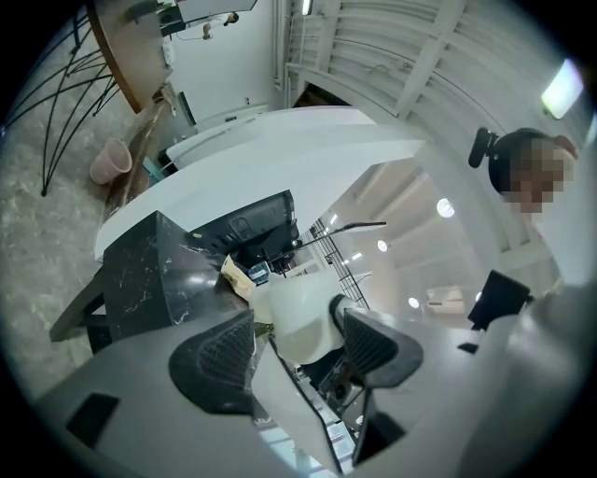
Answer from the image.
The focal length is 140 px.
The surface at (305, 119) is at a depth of one hundred thirty-four centimetres.
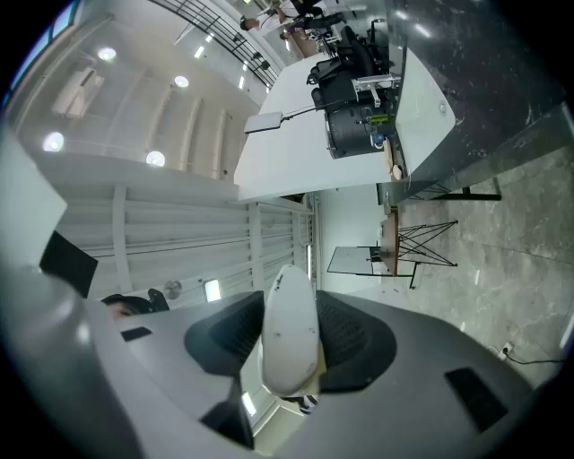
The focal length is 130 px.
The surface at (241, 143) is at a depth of six hundred seventy-two centimetres.
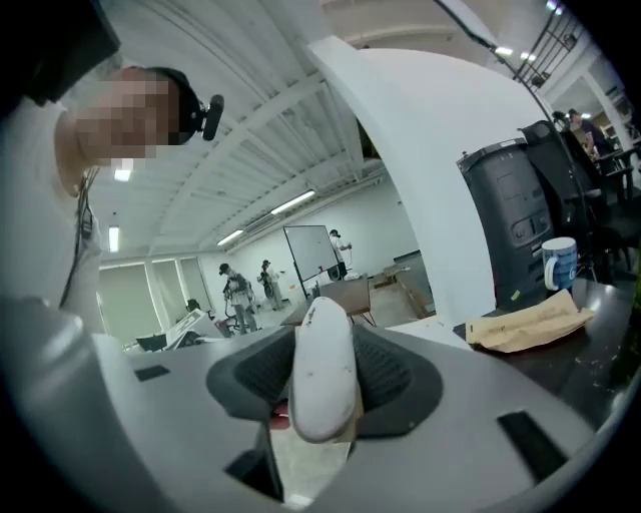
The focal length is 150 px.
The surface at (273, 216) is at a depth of four hundred seventy centimetres.
